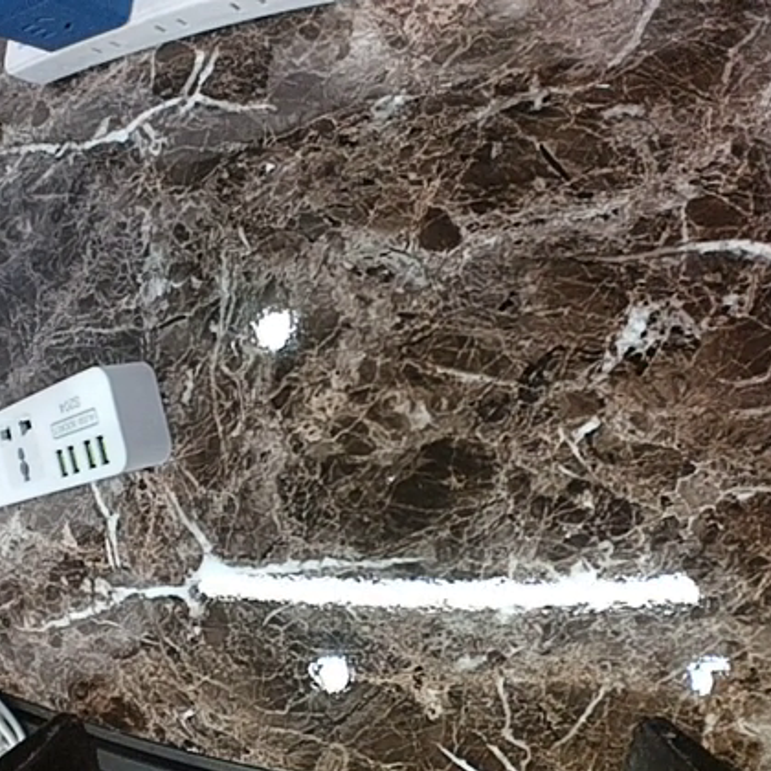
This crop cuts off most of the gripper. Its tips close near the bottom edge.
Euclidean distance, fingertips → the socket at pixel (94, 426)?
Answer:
213 mm
